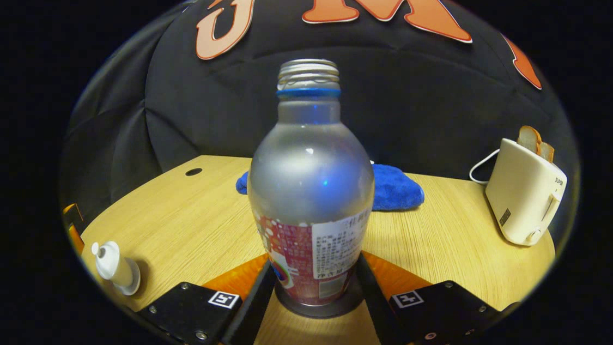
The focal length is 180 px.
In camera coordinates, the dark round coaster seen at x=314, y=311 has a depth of 99 mm.
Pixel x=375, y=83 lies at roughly 250 mm from the camera.
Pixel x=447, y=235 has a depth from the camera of 156 mm.
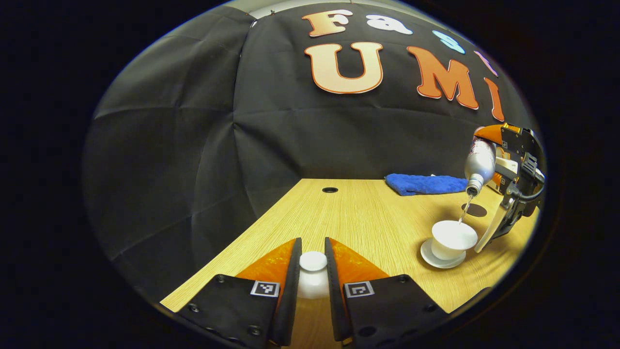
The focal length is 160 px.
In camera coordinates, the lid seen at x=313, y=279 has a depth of 88 mm.
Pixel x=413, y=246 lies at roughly 210 mm from the camera.
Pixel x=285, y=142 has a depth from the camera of 620 mm.
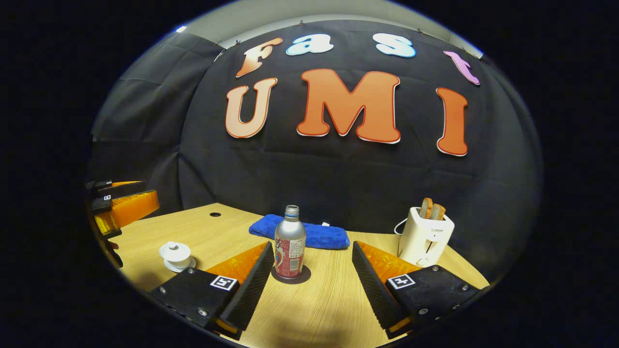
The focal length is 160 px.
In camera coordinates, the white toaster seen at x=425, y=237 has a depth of 253 mm.
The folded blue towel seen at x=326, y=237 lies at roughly 407 mm from the camera.
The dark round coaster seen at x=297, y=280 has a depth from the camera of 256 mm.
